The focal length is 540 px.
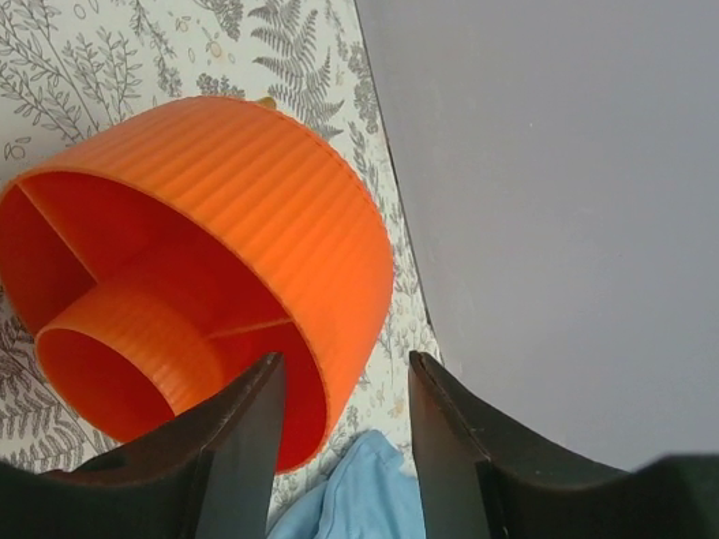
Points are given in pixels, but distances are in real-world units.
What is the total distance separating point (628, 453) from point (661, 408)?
7.0cm

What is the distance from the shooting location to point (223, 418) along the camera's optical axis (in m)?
0.093

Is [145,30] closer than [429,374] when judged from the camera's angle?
No

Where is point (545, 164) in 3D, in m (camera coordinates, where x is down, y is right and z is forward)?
(-0.097, 0.172, 0.505)

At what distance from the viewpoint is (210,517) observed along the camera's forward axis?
0.073m

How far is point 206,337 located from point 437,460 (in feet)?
0.381

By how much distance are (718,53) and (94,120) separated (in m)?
0.439

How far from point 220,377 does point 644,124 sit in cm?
42.0

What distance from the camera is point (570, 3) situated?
44.8 centimetres

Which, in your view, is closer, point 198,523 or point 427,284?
point 198,523

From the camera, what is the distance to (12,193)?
167 millimetres

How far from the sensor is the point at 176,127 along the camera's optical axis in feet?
0.556

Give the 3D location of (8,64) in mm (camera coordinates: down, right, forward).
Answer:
(-91, -156, 237)

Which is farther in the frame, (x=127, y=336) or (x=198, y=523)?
(x=127, y=336)

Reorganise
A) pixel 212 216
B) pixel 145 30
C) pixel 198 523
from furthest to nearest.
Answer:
pixel 145 30
pixel 212 216
pixel 198 523

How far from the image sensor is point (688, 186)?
45.5 cm

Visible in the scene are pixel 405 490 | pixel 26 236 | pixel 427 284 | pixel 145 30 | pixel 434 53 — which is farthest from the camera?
pixel 427 284

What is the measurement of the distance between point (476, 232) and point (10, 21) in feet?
1.419

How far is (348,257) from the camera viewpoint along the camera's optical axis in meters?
0.182

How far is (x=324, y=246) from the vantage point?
0.172 meters

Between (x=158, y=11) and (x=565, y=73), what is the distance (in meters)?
0.333

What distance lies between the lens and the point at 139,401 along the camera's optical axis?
0.208m

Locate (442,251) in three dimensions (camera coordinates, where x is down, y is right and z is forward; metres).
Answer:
(-0.019, 0.090, 0.589)
